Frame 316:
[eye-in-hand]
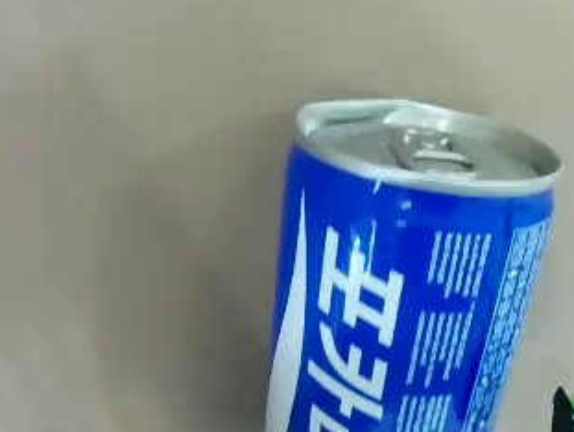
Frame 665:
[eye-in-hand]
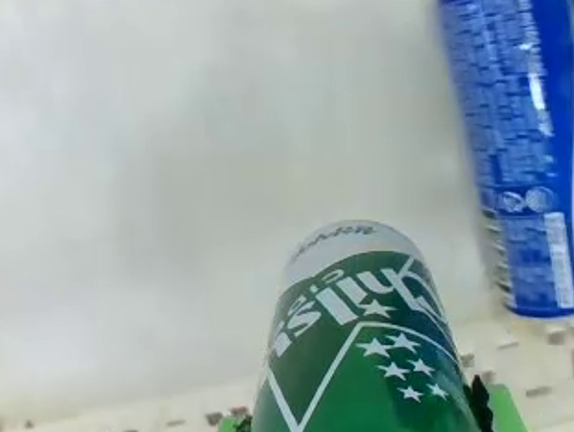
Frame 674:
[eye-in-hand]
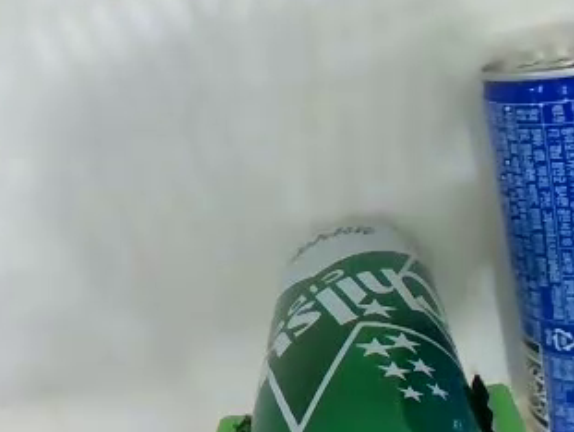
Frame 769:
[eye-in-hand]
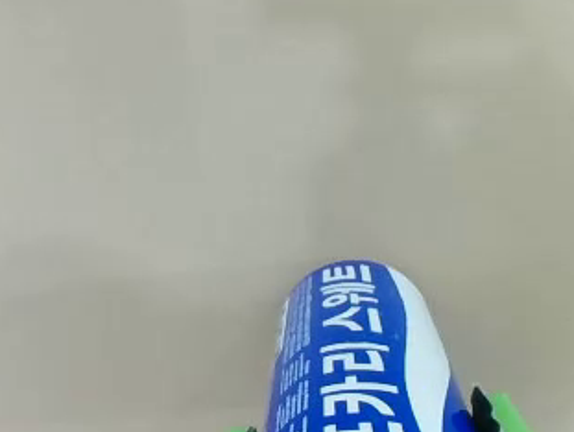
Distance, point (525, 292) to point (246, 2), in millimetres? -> 135 mm.
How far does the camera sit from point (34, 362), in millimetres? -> 239 mm.
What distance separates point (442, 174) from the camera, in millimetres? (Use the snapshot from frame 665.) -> 276 mm.
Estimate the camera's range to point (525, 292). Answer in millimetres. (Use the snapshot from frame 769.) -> 221 mm.
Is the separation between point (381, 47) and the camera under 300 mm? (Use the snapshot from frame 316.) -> Yep.
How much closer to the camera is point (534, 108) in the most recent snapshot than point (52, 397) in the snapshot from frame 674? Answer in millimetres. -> 45 mm.
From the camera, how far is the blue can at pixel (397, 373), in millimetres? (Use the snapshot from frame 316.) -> 116 mm.
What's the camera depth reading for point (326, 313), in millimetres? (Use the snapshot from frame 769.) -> 172 mm.
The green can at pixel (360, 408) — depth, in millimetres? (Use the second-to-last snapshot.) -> 113 mm.
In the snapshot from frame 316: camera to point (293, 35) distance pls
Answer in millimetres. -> 141 mm.
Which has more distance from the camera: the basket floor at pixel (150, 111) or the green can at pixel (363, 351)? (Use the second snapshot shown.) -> The basket floor.
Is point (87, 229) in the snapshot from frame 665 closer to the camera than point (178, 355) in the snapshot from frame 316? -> Nope.
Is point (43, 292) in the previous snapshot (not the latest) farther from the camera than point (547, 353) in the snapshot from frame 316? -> Yep.
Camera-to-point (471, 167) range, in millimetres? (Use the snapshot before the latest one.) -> 220 mm.
